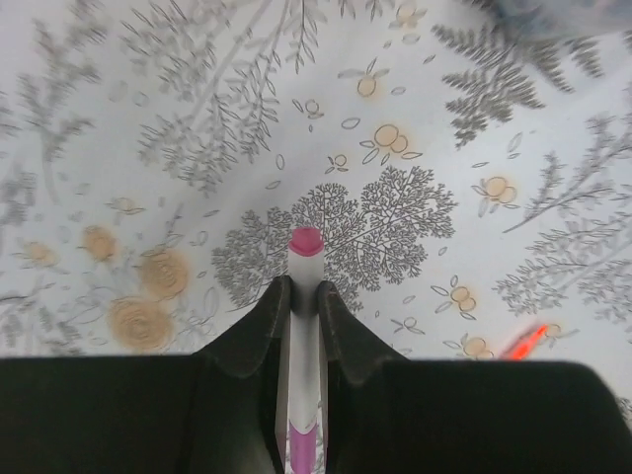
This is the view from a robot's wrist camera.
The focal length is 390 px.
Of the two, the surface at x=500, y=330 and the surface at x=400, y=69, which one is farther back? the surface at x=500, y=330
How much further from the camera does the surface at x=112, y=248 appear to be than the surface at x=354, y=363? 0.143 m
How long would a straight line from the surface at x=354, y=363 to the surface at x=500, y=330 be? 0.180 m
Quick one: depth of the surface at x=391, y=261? 0.207 m
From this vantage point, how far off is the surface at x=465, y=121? 0.179 m
